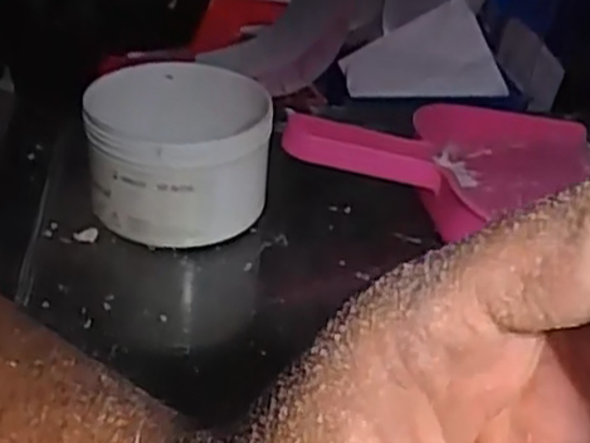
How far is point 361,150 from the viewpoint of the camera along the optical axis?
42.6cm

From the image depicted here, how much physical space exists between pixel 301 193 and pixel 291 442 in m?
0.309

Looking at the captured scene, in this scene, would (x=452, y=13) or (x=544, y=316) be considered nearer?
(x=544, y=316)

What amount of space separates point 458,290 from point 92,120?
29.4cm

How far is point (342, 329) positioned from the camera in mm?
147

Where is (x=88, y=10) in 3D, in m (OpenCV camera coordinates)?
(-0.360, -0.368, 1.468)

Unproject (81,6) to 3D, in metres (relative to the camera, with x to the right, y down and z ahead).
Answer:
(-0.373, -0.374, 1.465)

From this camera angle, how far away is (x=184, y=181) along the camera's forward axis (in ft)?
1.289

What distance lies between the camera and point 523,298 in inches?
5.09

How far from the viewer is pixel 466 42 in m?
0.617

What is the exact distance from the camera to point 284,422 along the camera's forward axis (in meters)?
0.151

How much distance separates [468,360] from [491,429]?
0.077ft

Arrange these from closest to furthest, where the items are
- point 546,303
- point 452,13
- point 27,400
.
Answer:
point 546,303 < point 27,400 < point 452,13

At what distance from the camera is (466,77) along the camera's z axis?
0.641 metres

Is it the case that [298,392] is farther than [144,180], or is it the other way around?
[144,180]

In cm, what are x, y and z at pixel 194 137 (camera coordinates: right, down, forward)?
(-4.6, -3.8, 38.6)

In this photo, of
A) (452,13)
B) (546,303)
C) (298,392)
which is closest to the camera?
(546,303)

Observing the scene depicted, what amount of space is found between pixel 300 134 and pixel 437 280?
28.9 cm

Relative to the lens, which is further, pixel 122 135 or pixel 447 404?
pixel 122 135

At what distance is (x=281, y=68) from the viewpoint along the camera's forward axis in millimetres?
600

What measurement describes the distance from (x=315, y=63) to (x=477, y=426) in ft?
1.656

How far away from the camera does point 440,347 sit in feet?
0.450

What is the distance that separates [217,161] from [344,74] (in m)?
0.287
